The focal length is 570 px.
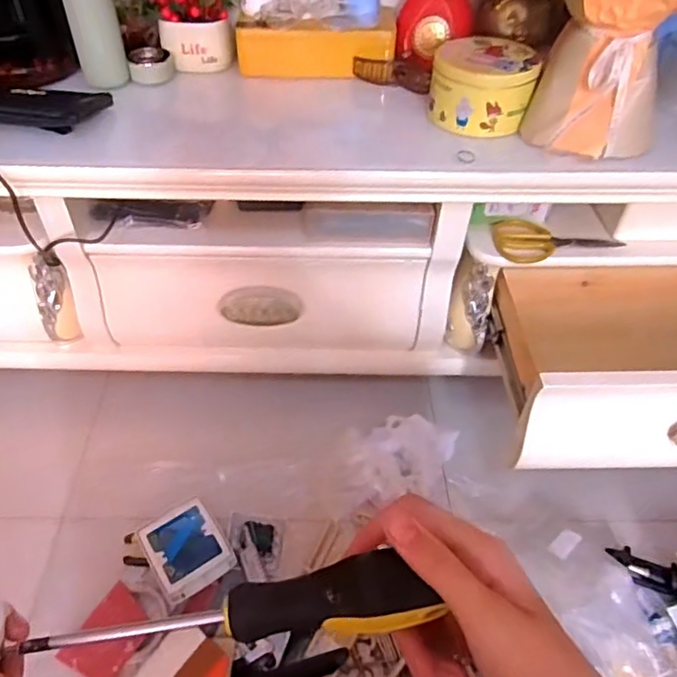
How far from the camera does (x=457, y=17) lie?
33.18 inches

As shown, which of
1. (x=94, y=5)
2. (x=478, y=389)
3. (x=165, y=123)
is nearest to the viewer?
(x=94, y=5)

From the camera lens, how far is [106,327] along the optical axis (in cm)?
89.9

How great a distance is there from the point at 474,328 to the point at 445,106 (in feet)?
1.10

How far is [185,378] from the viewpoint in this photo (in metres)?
0.99

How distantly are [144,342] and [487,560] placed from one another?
776 mm

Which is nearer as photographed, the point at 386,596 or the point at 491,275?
the point at 386,596

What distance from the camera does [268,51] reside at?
83.4 centimetres

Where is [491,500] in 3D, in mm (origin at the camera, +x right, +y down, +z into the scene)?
(230, 245, 872)

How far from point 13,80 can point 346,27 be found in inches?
19.01

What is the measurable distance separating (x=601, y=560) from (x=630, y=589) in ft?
0.15

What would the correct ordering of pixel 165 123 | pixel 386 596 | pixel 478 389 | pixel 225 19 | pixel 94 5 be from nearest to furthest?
pixel 386 596
pixel 94 5
pixel 225 19
pixel 165 123
pixel 478 389

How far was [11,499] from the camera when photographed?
89.4cm

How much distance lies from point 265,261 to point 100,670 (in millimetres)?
582

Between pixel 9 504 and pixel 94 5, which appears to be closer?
pixel 94 5

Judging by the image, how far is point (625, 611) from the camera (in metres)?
0.75

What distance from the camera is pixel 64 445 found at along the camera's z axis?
938 mm

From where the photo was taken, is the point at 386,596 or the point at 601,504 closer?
the point at 386,596

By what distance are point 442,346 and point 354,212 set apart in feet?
0.94

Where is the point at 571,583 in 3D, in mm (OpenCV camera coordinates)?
(311, 328, 776)

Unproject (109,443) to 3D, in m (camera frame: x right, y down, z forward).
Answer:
(-0.387, 0.177, 0.942)

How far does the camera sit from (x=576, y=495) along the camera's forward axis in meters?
0.93

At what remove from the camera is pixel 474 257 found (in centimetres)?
83.8
